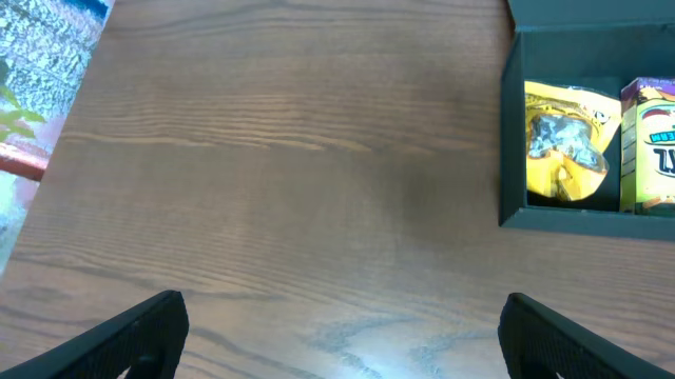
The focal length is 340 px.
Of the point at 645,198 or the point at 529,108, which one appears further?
the point at 529,108

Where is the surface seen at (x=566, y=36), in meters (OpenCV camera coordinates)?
(0.216, -0.147, 0.324)

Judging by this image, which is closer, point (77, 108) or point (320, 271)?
point (320, 271)

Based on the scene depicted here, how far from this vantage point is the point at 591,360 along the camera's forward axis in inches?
2.41

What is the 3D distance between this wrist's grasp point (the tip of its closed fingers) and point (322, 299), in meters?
0.291

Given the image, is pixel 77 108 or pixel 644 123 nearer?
pixel 644 123

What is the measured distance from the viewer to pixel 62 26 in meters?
0.571

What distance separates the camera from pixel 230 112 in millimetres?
481

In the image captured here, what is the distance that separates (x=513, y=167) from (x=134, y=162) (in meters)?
0.494

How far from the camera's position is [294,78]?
47.3 cm

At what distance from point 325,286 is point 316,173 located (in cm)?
13.5

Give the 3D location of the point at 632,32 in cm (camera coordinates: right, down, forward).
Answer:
(26.9, -14.5, 31.2)

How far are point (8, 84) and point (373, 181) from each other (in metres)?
0.575

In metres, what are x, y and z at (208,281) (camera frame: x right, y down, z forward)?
(-0.159, 0.111, 0.411)

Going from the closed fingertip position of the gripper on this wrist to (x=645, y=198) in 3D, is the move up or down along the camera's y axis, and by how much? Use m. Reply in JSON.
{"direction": "up", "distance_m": 0.026}

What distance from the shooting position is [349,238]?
387 mm

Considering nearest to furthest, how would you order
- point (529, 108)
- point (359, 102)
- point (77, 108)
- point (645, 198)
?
point (645, 198) → point (529, 108) → point (359, 102) → point (77, 108)

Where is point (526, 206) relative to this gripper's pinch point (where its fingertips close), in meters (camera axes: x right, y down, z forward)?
(0.151, -0.020, 0.180)

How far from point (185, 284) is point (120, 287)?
0.314ft

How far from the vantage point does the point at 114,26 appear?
0.603 metres

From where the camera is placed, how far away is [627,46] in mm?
328

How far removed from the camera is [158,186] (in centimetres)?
47.1

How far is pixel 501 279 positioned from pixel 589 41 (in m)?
0.246

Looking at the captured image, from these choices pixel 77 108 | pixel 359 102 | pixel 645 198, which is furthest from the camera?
pixel 77 108

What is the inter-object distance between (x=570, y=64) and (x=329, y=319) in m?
0.372

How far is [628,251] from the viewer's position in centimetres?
32.0

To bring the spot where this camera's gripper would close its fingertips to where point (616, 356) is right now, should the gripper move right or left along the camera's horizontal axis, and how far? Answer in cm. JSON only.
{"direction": "right", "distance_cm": 5.0}
